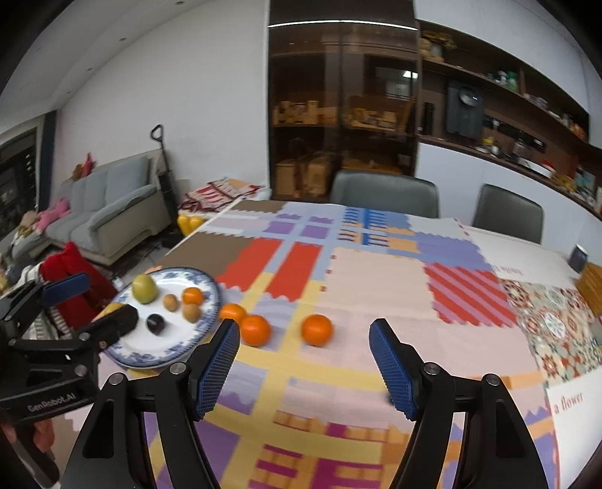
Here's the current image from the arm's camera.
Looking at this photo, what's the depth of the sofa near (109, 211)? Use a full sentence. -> The z-distance from the camera to the sofa near (109, 211) is 123.7cm.
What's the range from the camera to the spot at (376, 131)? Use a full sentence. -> Looking through the camera, the spot at (376, 131) is about 108.3cm away.
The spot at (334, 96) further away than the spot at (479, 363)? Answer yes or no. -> Yes.
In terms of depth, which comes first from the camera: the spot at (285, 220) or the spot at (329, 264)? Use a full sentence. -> Between the spot at (285, 220) and the spot at (329, 264), the lens is nearest to the spot at (329, 264).
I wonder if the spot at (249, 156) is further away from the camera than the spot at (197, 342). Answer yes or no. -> Yes.
